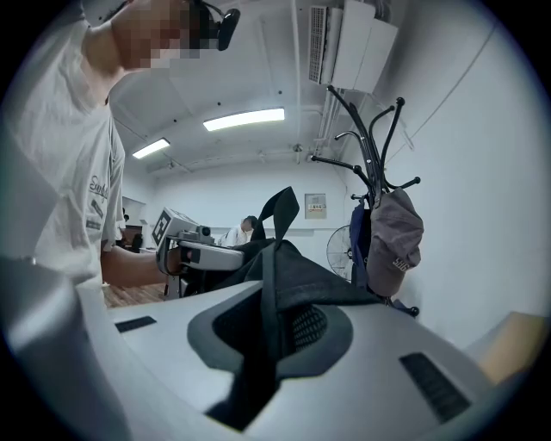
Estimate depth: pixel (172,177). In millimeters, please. 3163 mm
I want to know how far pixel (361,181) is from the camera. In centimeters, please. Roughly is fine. 191 cm
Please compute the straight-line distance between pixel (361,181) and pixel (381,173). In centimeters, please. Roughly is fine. 203 cm
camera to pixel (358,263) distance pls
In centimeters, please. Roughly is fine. 34 cm
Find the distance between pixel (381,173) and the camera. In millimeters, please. 299 mm
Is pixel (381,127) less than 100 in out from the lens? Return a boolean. True
